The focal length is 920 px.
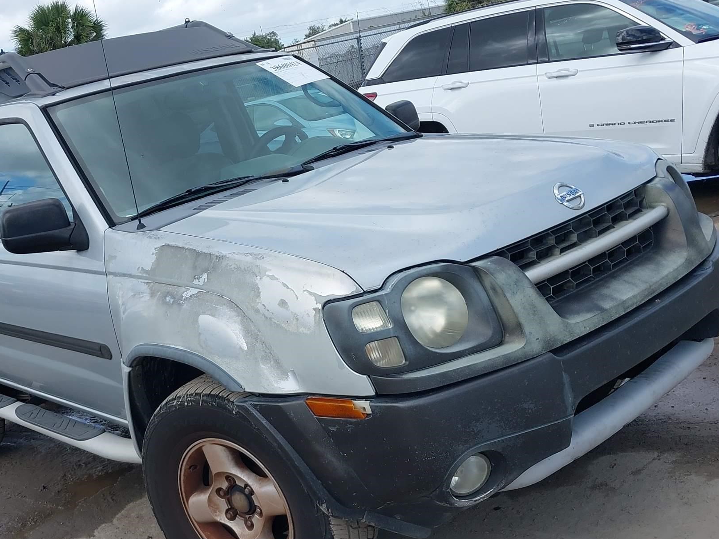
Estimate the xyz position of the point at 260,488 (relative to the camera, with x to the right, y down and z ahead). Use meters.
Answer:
(-0.31, 0.70, 2.88)

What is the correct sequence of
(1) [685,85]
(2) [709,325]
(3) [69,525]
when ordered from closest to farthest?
(2) [709,325], (3) [69,525], (1) [685,85]

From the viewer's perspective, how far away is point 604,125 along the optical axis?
7804mm

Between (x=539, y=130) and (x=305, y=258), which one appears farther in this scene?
(x=539, y=130)

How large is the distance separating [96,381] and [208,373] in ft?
3.25

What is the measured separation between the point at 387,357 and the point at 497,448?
408mm

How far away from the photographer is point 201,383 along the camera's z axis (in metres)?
2.94

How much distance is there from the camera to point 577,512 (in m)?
3.43

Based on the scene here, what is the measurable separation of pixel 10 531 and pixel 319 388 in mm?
2385

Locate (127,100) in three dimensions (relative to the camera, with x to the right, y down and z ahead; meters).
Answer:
(-0.97, -0.71, 3.80)

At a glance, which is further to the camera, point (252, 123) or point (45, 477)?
point (45, 477)

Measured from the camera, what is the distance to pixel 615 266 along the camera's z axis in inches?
124

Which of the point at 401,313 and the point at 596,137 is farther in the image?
the point at 596,137

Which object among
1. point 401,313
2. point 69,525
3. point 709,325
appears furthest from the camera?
point 69,525

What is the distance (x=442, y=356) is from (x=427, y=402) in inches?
5.7

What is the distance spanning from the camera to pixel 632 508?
3.39m

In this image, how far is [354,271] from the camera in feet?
8.50

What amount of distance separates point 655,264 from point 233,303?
1465 mm

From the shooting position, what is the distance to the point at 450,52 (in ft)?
28.5

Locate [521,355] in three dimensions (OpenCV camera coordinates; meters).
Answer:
(0.46, 0.24, 2.63)

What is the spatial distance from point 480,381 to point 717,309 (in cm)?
122

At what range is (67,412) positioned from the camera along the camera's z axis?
168 inches

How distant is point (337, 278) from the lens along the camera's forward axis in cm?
258
